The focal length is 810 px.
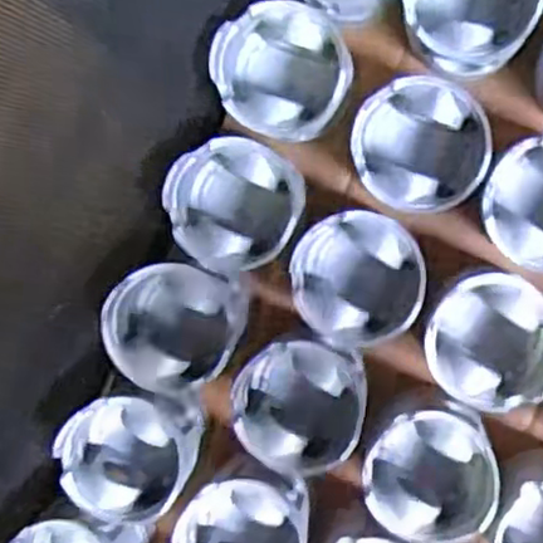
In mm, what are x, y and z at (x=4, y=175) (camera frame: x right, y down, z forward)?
(-159, -58, 495)

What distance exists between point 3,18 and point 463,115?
0.294 meters

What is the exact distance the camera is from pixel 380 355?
2.144 feet

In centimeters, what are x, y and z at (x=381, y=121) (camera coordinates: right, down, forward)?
(8.1, -11.1, 58.9)

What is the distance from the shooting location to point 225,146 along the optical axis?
56.8 centimetres

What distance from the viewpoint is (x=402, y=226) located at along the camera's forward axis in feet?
1.804

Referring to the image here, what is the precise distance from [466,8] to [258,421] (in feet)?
1.102

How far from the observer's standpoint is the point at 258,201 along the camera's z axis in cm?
61.5

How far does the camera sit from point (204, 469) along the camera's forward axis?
0.644 metres

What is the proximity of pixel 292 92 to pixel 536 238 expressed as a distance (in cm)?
21.4

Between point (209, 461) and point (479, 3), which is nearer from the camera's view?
point (479, 3)

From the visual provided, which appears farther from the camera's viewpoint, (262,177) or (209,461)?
(209,461)

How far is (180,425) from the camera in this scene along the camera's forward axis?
599mm

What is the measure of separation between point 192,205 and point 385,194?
5.84 inches

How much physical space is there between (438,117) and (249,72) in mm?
148

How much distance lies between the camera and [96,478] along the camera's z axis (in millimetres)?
606

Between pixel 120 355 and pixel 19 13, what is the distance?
25.5 centimetres

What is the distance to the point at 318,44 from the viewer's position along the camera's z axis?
55.2 cm

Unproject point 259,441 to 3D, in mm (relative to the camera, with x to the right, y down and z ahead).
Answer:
(-8, 122, 587)

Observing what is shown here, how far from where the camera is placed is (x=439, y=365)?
557 mm
